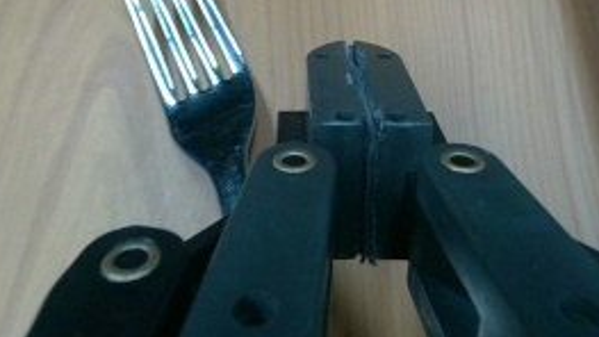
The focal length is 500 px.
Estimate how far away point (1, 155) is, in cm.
13.3
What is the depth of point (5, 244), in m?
0.123
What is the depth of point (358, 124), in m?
0.082
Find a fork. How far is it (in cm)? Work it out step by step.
Pixel: (208, 103)
Edge pixels: (159, 87), (242, 56)
Size in pixels = sqrt((242 - 159)^2 + (87 - 56)^2) = 89 px
True size ≈ 2.4 cm
Distance = focal length * true size / size in pixels = 500 * 2.4 / 89 = 13.5 cm
